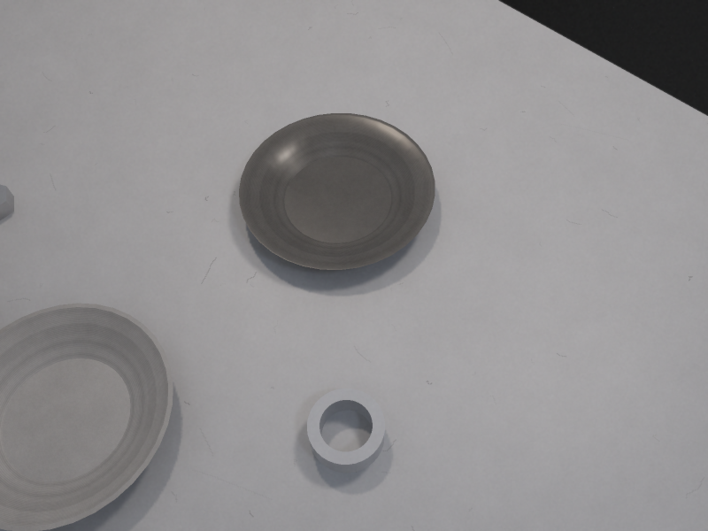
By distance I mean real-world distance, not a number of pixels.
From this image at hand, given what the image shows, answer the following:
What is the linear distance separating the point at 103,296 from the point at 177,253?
6.0 centimetres

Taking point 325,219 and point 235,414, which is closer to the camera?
point 235,414

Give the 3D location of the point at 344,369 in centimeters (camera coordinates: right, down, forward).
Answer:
(-0.6, 6.8, 45.1)

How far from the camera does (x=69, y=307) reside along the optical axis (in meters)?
0.456

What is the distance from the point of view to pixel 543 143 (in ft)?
1.789

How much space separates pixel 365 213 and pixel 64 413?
0.806 ft

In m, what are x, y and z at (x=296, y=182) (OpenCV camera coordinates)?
(-0.045, -0.064, 0.527)

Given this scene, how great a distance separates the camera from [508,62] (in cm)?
59.4

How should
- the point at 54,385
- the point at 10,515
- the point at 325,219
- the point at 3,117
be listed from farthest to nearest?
the point at 3,117 → the point at 325,219 → the point at 54,385 → the point at 10,515

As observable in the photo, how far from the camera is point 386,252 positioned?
475 mm

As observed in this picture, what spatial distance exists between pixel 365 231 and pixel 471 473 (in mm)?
185

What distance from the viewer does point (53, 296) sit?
1.596ft

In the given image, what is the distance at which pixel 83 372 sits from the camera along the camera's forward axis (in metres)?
0.451

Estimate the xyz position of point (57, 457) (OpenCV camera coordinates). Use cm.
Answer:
(-18.2, 11.8, 42.3)

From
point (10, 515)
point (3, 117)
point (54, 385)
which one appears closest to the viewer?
point (10, 515)

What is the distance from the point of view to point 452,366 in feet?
1.476

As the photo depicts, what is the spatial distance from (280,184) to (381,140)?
86 millimetres

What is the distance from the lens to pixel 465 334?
0.462 m

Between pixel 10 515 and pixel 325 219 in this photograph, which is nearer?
pixel 10 515

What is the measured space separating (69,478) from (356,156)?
302 mm

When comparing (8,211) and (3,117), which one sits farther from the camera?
(3,117)

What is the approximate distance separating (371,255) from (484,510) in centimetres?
18.0

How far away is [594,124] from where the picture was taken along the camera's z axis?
55.4cm
